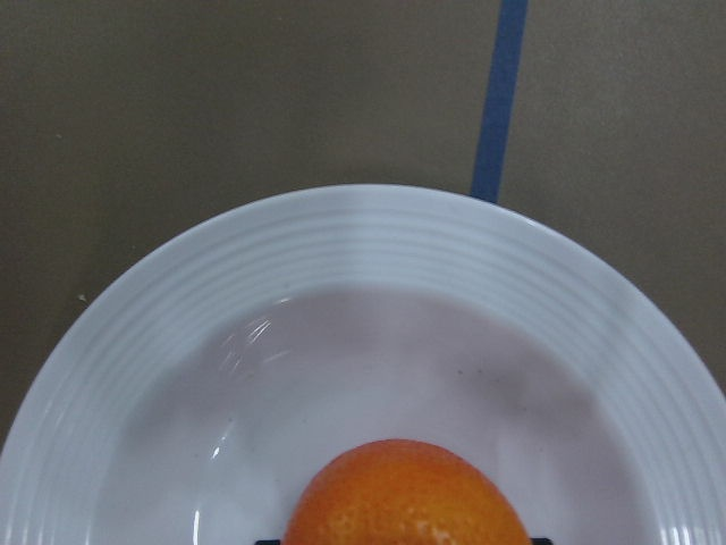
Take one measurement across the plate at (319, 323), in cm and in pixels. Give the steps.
Real size ≈ 18.3 cm
Opposite edges: (44, 365), (702, 365)
Size in the image = 702 − 44 = 658 px
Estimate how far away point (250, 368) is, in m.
0.170
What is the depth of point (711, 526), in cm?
13.8
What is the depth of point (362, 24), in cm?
19.6
